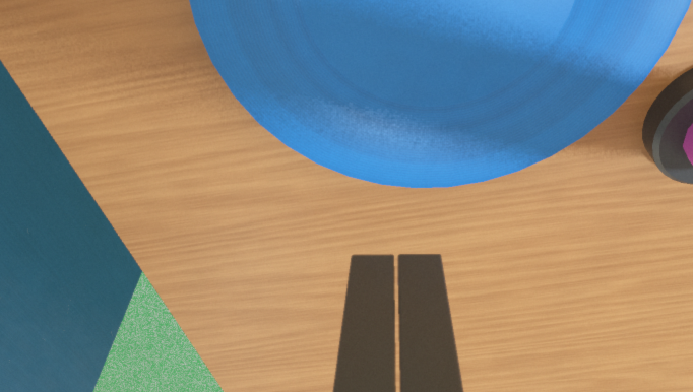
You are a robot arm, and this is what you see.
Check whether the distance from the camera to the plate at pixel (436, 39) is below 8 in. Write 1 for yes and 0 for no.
0

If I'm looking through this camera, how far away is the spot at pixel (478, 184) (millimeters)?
About 388 mm.

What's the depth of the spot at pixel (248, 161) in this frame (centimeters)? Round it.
About 38 cm.

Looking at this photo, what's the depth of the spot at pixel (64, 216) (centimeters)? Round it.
About 75 cm.

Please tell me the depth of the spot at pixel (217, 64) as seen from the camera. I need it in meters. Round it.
About 0.31 m.

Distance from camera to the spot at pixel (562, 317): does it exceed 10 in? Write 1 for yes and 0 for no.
1

